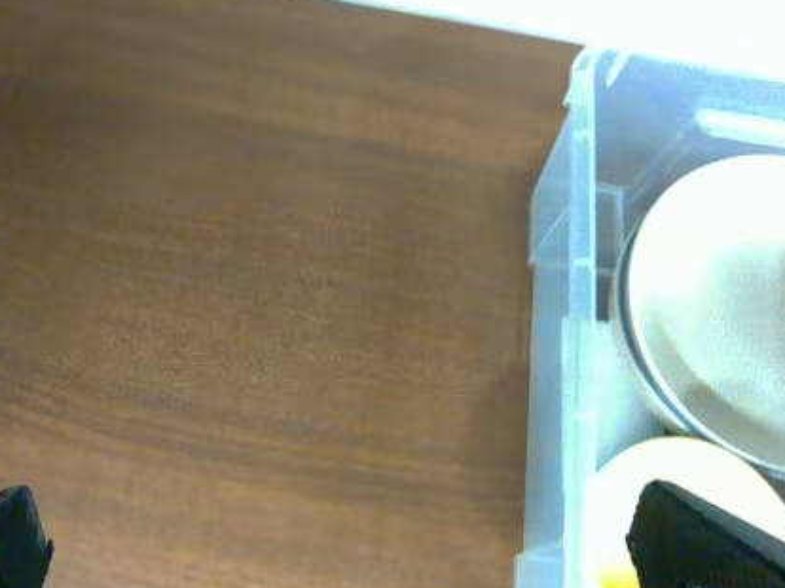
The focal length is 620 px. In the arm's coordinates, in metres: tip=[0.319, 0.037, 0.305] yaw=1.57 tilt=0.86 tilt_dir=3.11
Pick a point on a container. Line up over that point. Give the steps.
Container: pixel (666, 116)
Where the gripper would land: (319, 550)
Error right in the picture ≈ 0.222 m
Error up in the picture ≈ 0.269 m
Picture right, in the arm's axes = (cos(yaw), sin(yaw)) = (cos(1.57), sin(1.57)) = (0.001, 1.000)
Picture up, in the arm's axes = (-sin(yaw), cos(yaw)) = (-1.000, 0.001)
Move = error right × picture right + error up × picture up = 0.222 × (0.001, 1.000) + 0.269 × (-1.000, 0.001) = (-0.269, 0.222) m
Goal = tip + move = (0.319, 0.037) + (-0.269, 0.222) = (0.050, 0.259) m
Distance to move = √((-0.269)² + 0.222²) = 0.349 m
Already lined up (within 0.02 m)? 0.349 ≥ 0.02, so no
